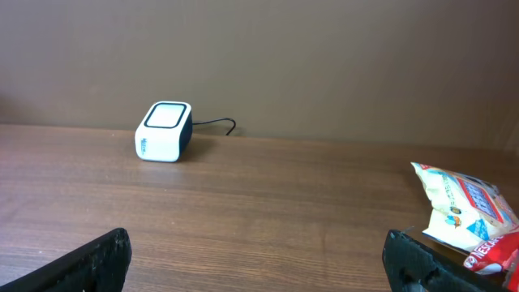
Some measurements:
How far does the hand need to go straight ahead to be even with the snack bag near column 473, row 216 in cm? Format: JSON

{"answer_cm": 19.3}

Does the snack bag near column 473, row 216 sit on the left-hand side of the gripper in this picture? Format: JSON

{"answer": false}

